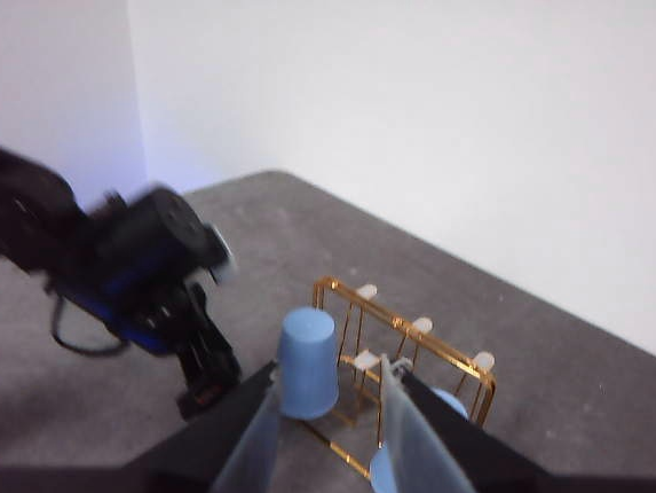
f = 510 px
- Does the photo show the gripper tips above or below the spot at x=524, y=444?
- Above.
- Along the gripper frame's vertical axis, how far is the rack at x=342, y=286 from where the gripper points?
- 0.151m down.
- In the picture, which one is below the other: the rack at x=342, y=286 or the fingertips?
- The fingertips.
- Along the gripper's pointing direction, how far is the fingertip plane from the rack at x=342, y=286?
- 0.422m.
